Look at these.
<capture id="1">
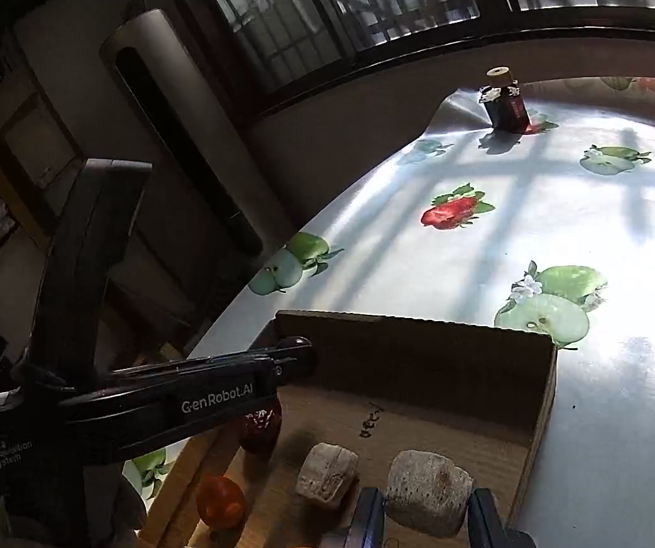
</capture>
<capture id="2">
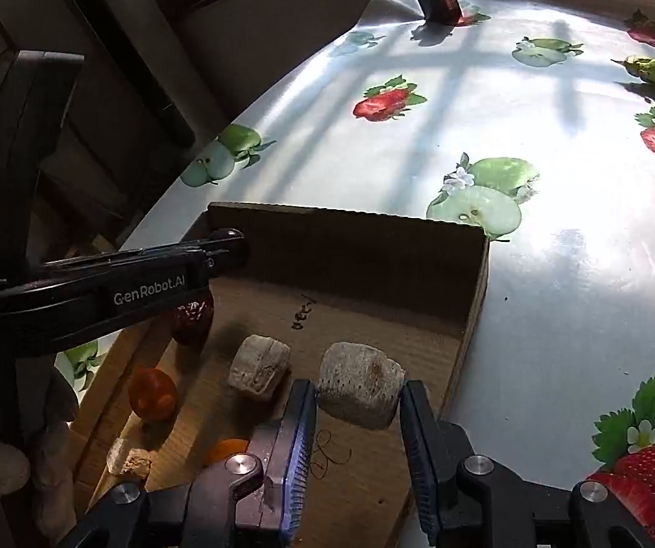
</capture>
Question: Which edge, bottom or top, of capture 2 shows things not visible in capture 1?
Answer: Bottom.

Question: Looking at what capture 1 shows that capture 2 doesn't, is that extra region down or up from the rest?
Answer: Up.

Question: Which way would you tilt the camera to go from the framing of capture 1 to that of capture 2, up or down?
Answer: Down.

